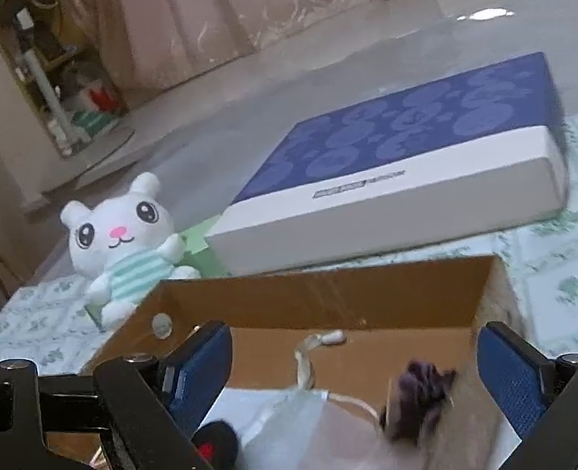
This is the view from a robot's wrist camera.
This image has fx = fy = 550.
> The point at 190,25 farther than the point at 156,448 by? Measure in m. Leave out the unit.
2.033
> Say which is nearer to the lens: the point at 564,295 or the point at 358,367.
point at 564,295
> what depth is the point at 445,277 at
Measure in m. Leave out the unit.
0.354
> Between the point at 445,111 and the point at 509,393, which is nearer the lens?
point at 509,393
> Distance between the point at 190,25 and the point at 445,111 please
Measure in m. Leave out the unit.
1.784
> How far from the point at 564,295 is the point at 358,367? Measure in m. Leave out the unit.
0.156
